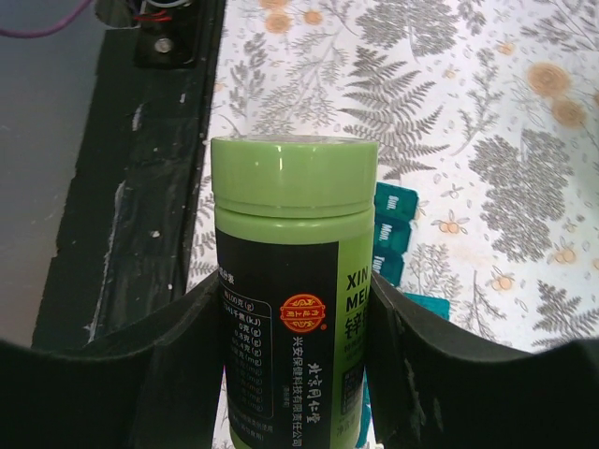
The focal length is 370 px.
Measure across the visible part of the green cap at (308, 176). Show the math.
Actual span ~ 4.4 cm
Edges: (212, 176), (375, 176)
Apparent span = 375 - 212 = 163 px
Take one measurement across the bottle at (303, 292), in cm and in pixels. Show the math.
Actual span ~ 4.4 cm
Edges: (220, 292), (368, 292)
Apparent span = 368 - 220 = 148 px
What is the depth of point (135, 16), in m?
0.424
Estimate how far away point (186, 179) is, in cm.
35.4
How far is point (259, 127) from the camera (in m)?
0.364
